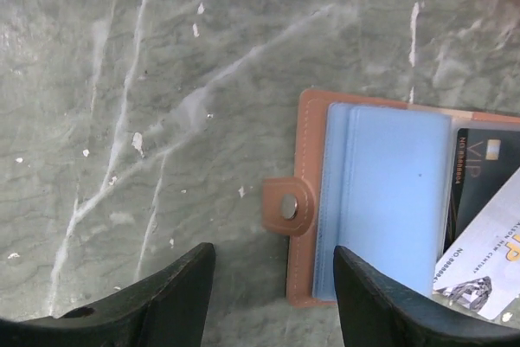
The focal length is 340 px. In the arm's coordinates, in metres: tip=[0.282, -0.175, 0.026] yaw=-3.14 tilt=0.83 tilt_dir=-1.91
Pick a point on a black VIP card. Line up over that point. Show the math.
Black VIP card: at (489, 155)
Going straight down, the gripper lands at: (268, 245)
Gap right in the picture ~ 0.123 m
Gap up in the picture ~ 0.045 m
Picture right, in the arm's axes = (cos(yaw), sin(yaw)) = (cos(-3.14), sin(-3.14)) = (-1.000, -0.002)
Picture up, in the arm's axes = (-sin(yaw), cos(yaw)) = (0.002, -1.000)
Move = gap right * picture right + gap up * picture up = 0.123 * (-1.000, -0.002) + 0.045 * (0.002, -1.000) = (-0.123, -0.045) m
Target = tip + move = (0.282, -0.175) + (-0.123, -0.045) = (0.159, -0.220) m
Distance to move = sqrt((-0.123)**2 + (-0.045)**2) = 0.131 m
Lined up already (within 0.02 m)? 0.131 >= 0.02, so no
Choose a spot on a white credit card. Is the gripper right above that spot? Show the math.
White credit card: at (500, 253)
Going straight down, the gripper lands at: (268, 245)
Gap right in the picture ~ 0.126 m
Gap up in the picture ~ -0.008 m
Picture right, in the arm's axes = (cos(yaw), sin(yaw)) = (cos(-3.14), sin(-3.14)) = (-1.000, -0.002)
Picture up, in the arm's axes = (-sin(yaw), cos(yaw)) = (0.002, -1.000)
Move = gap right * picture right + gap up * picture up = 0.126 * (-1.000, -0.002) + (-0.008) * (0.002, -1.000) = (-0.126, 0.008) m
Target = tip + move = (0.282, -0.175) + (-0.126, 0.008) = (0.156, -0.167) m
Distance to move = sqrt((-0.126)**2 + 0.008**2) = 0.126 m
Lined up (within 0.02 m)? 0.126 >= 0.02, so no
